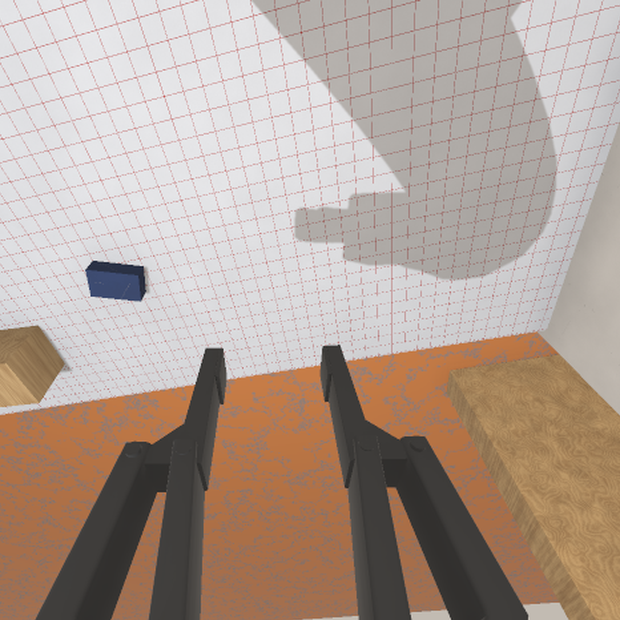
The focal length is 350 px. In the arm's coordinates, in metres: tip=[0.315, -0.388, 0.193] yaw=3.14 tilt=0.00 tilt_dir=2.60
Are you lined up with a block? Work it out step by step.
Block: at (116, 281)
Where the gripper would land: (269, 209)
Offset right in the picture ≈ -0.139 m
Offset up in the picture ≈ -0.054 m
Picture right, in the arm's axes = (cos(yaw), sin(yaw)) = (cos(3.14), sin(3.14)) = (-1.000, 0.002)
Picture up, in the arm's axes = (-sin(yaw), cos(yaw)) = (-0.002, -1.000)
Move = offset right × picture right + offset up × picture up = -0.139 × (-1.000, 0.002) + (-0.054) × (-0.002, -1.000) = (0.139, 0.054) m
Target = tip + move = (0.315, -0.388) + (0.139, 0.054) = (0.454, -0.334) m
Distance to move = √(0.139² + 0.054²) = 0.149 m
Lined up (within 0.02 m)? 0.149 ≥ 0.02, so no
